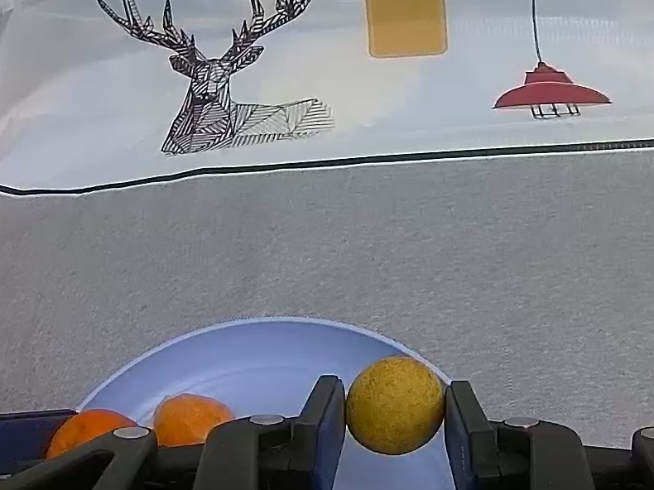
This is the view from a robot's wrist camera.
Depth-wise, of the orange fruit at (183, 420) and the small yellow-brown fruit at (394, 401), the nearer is the small yellow-brown fruit.
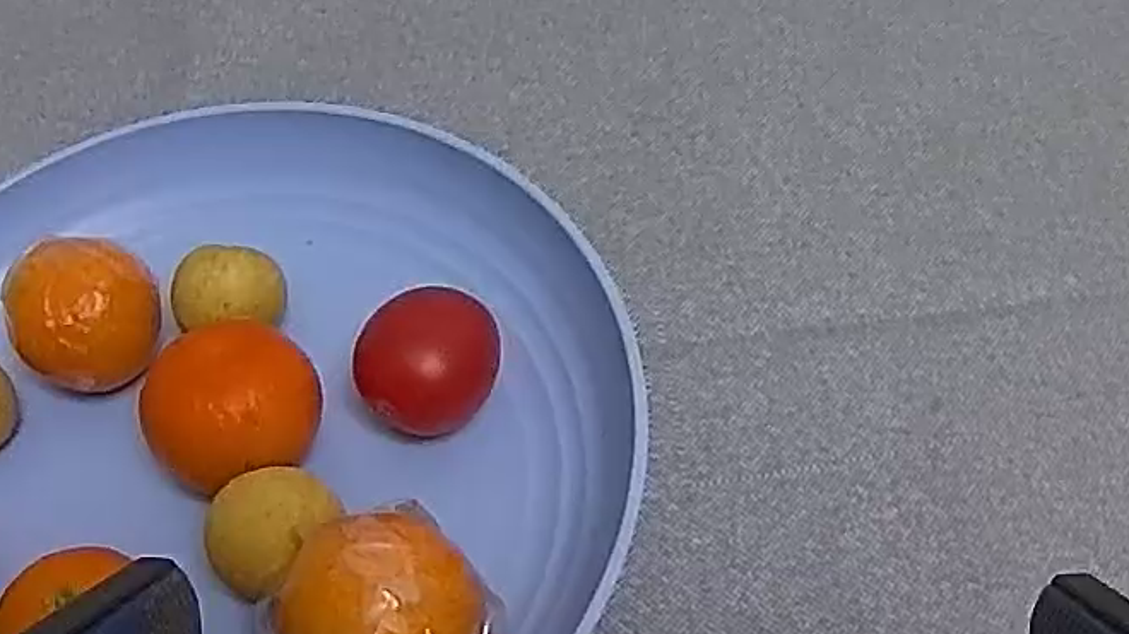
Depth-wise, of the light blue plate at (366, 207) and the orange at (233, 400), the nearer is the orange.
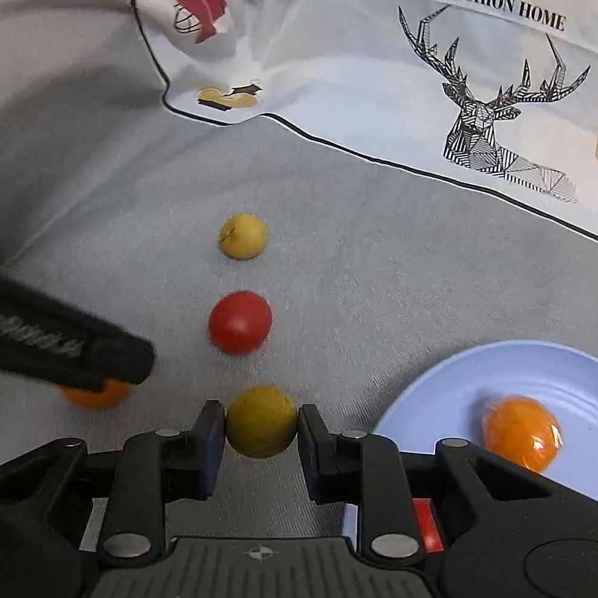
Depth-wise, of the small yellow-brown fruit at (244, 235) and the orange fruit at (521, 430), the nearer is the orange fruit.
